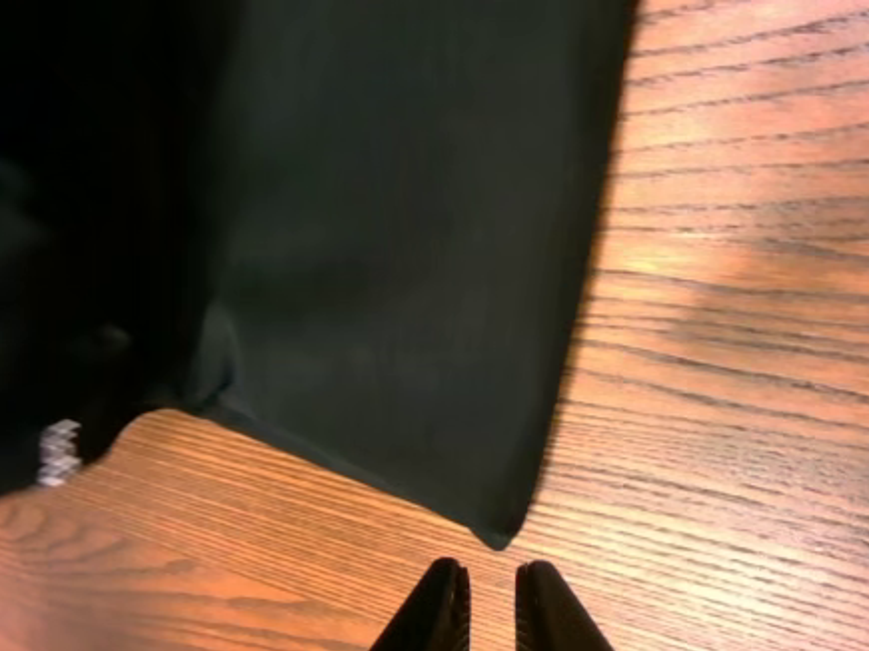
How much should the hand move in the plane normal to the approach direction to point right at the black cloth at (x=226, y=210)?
Left 0.094 meters / up 0.023 meters
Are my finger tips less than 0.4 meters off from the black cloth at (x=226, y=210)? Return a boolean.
True
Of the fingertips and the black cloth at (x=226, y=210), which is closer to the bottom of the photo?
The fingertips
